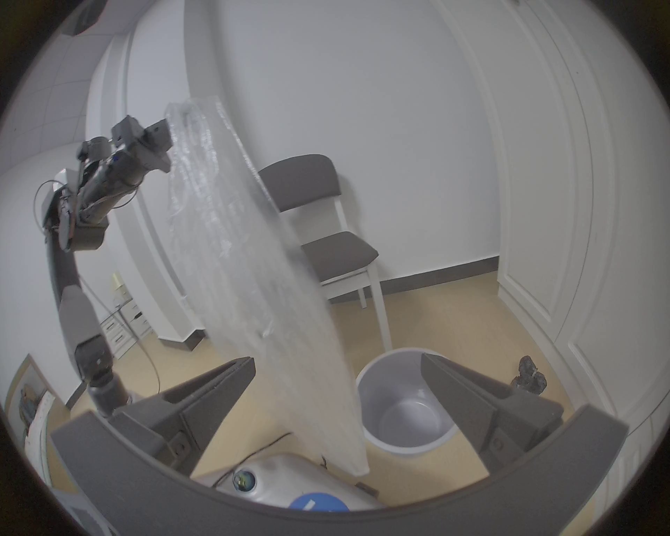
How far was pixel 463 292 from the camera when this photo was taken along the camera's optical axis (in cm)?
79.4

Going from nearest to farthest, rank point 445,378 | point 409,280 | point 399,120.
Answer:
point 445,378, point 399,120, point 409,280

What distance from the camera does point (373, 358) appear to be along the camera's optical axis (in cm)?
65.5

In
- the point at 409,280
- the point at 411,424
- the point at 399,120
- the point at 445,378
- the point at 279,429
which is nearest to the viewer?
the point at 445,378

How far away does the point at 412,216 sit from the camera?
803 mm

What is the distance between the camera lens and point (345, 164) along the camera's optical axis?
2.465 feet

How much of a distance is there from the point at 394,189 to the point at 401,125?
29.4 cm

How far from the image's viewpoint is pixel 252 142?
0.749 meters

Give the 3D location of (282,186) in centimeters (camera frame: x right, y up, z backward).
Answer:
(-21.6, 33.9, -68.1)

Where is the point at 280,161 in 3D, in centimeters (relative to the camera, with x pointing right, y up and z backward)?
(-23.0, 44.4, -66.0)

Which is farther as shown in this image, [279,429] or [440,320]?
[440,320]

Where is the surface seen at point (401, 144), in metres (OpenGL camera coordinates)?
(0.288, 0.547, -0.669)

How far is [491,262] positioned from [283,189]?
3.710 ft

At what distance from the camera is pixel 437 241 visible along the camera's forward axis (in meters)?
0.834

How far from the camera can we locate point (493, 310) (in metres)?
0.625

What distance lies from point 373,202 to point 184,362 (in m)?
1.534

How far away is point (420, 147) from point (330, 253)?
64.0 cm

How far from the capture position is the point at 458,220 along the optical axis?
767mm

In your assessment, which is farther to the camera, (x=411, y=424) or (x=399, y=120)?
(x=399, y=120)

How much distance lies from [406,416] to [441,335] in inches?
13.87

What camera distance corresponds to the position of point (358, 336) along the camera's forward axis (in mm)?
788

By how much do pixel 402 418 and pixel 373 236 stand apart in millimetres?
759

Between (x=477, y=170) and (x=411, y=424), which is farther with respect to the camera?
(x=477, y=170)
